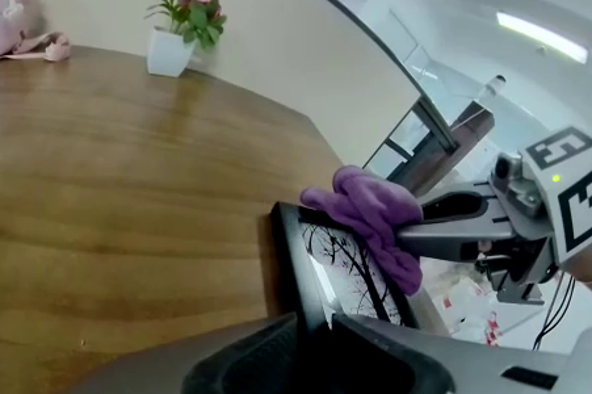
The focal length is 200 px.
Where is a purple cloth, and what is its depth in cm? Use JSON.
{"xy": [365, 202], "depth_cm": 15.9}
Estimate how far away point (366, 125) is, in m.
0.56
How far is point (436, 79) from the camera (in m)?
2.43
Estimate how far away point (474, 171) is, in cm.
219.1
